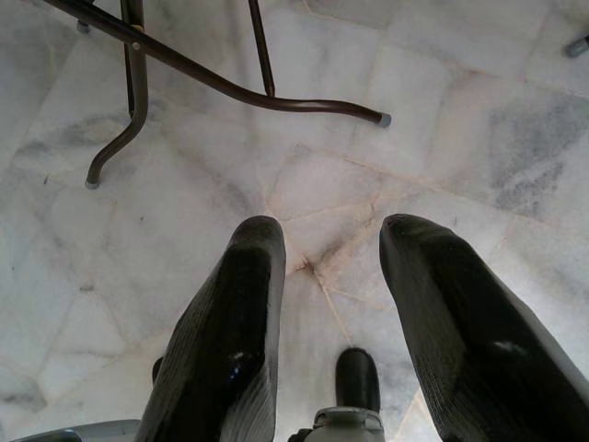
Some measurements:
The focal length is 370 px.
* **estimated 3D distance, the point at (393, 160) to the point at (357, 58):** 24.1 cm
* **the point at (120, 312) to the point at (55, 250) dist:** 22.4 cm
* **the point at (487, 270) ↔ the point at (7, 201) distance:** 108.3 cm
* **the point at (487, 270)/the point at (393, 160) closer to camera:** the point at (487, 270)
